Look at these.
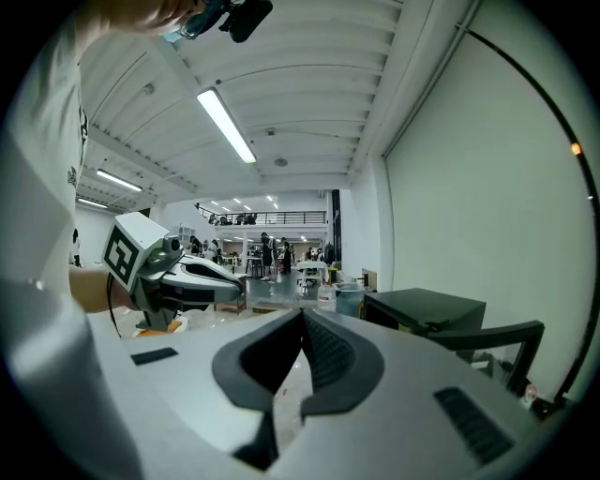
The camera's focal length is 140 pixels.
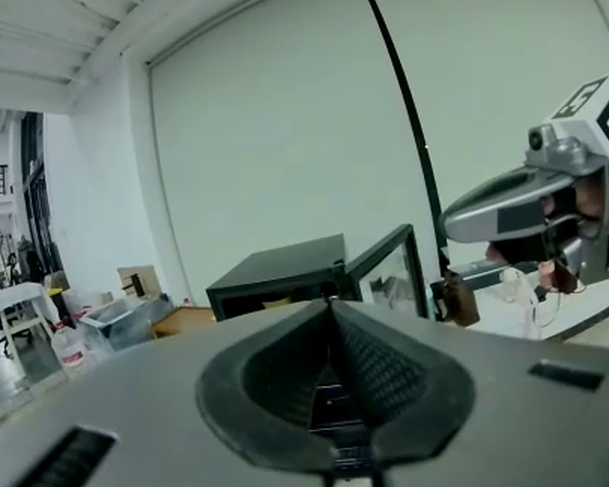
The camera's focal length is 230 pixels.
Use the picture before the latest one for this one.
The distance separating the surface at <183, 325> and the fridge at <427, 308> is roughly 6.4 feet.
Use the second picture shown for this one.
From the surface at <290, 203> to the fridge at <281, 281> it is 2.6 feet.
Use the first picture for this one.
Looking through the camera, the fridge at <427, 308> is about 1.2 feet away.
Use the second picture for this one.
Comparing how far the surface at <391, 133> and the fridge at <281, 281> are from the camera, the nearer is the fridge at <281, 281>.
